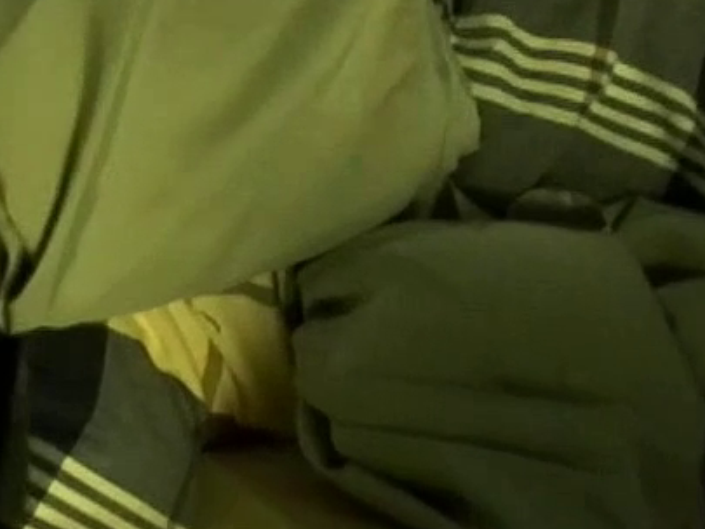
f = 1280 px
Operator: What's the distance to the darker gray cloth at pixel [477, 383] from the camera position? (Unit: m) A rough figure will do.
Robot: 0.51m.
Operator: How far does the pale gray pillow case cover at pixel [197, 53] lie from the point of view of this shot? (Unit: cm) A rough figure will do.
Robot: 49cm.
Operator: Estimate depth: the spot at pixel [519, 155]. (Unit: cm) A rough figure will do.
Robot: 58cm.
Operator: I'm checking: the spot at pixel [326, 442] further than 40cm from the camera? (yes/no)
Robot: Yes.
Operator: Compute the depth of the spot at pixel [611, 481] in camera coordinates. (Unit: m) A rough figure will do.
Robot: 0.47m.
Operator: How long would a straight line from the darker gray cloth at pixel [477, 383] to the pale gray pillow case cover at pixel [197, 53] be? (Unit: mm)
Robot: 167mm.
